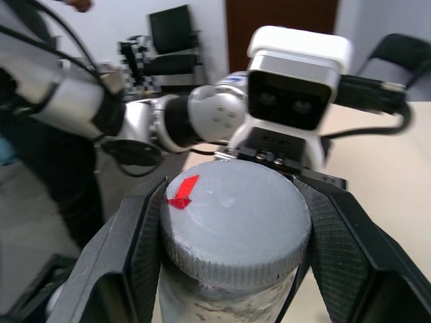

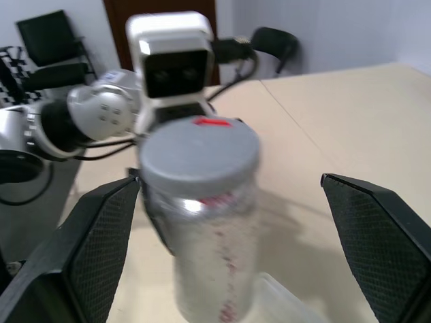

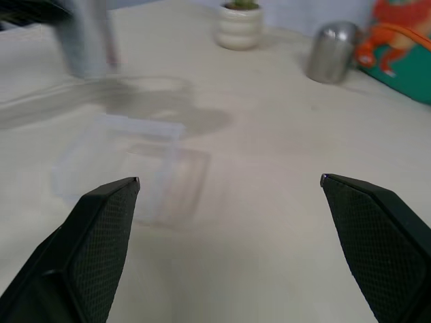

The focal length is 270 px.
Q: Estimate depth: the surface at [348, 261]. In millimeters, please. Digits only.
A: 85
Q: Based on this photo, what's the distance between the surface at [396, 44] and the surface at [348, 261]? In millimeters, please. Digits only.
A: 465
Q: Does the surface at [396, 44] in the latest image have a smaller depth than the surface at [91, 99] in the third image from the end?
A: No.
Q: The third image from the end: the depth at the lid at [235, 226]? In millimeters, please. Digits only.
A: 77
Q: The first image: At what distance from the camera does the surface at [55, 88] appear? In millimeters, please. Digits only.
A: 252
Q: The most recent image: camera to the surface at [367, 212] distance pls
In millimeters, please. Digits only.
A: 75
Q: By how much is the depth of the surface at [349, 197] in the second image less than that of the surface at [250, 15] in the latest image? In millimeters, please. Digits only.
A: 450
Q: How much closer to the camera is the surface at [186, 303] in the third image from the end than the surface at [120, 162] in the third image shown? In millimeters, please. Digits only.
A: 221
